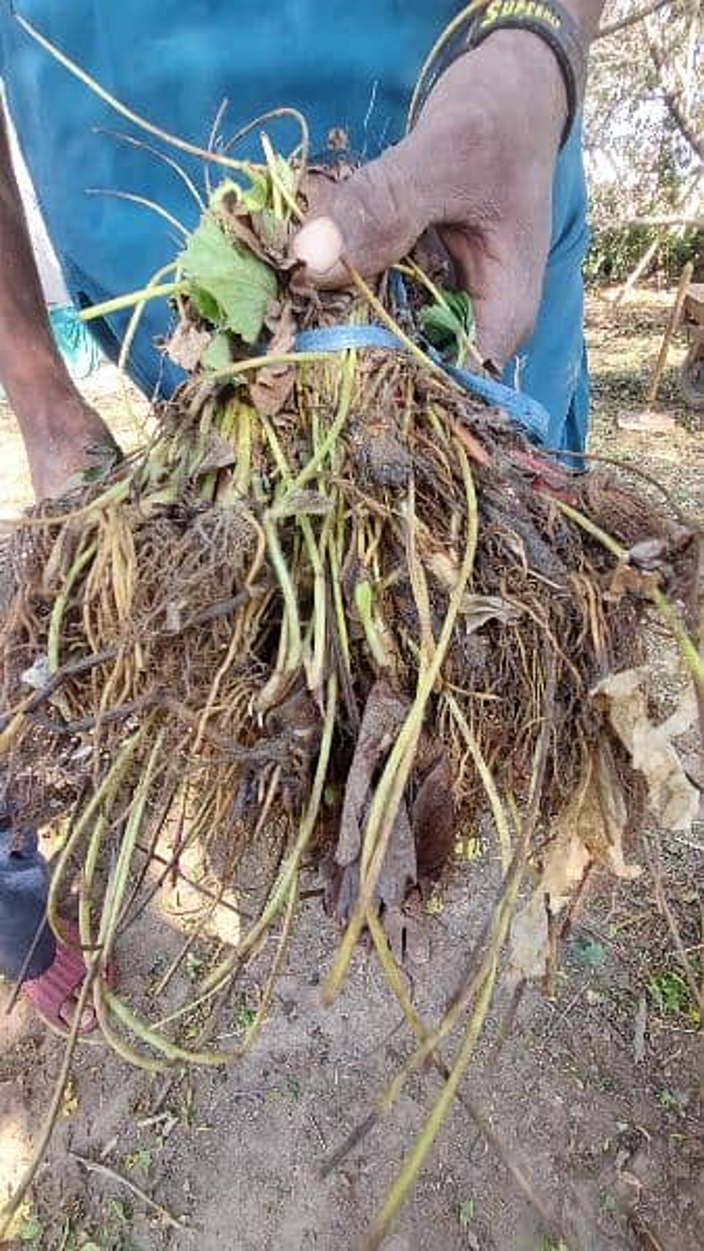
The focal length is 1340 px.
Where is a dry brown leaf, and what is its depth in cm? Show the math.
Pixel: (571, 862)
Opposite edges: (515, 978), (613, 768)
Size in pixels = √((613 - 515)² + (978 - 768)²) = 232 px
Real size ≈ 9.5 cm
Depth = focal length · real size / size in pixels = 1340 · 9.5 / 232 = 54.9 cm
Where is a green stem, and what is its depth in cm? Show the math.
Pixel: (405, 751)
Opposite edges: (330, 997), (463, 451)
Size in pixels = √((463 - 330)² + (997 - 451)²) = 562 px
Real size ≈ 20.0 cm
Depth = focal length · real size / size in pixels = 1340 · 20.0 / 562 = 47.7 cm
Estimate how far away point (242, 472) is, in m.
0.533
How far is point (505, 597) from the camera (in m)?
0.520
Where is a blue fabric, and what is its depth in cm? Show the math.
Pixel: (461, 376)
Opposite edges: (305, 330), (548, 418)
Size in pixels = √((548 - 305)² + (418 - 330)²) = 258 px
Real size ≈ 11.0 cm
Depth = focal length · real size / size in pixels = 1340 · 11.0 / 258 = 57.1 cm
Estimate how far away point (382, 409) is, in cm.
53.7
